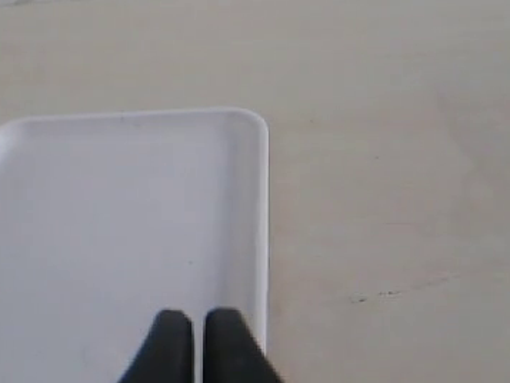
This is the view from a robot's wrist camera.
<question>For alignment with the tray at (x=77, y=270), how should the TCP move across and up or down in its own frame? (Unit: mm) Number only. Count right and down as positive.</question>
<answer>[-63, 104]</answer>
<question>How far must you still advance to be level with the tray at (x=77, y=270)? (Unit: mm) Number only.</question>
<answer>226</answer>
